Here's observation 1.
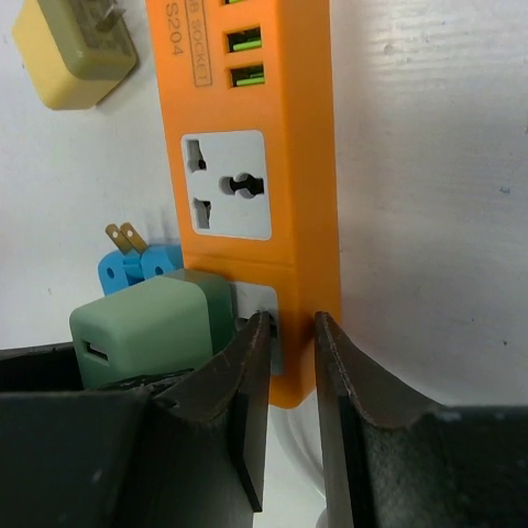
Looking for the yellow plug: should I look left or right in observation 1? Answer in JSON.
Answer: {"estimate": "left"}
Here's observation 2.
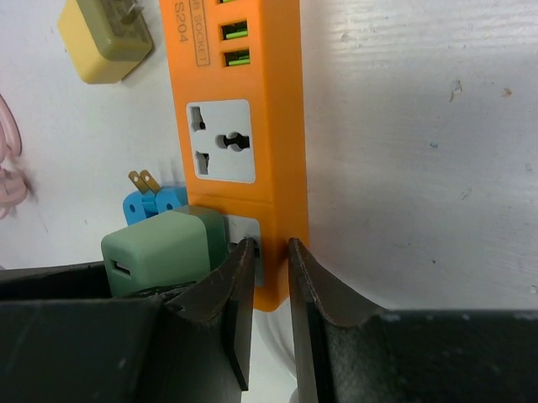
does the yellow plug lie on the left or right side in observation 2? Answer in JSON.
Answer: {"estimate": "left"}
